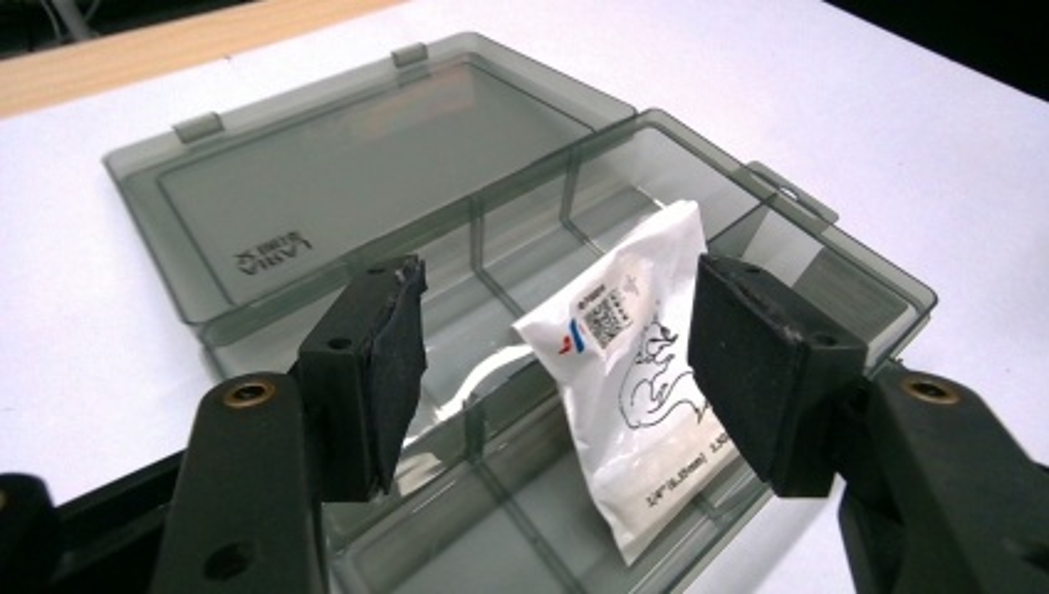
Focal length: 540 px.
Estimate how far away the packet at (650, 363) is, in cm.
17.1
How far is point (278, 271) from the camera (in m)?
0.207
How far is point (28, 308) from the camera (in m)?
0.194
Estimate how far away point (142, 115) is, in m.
0.264
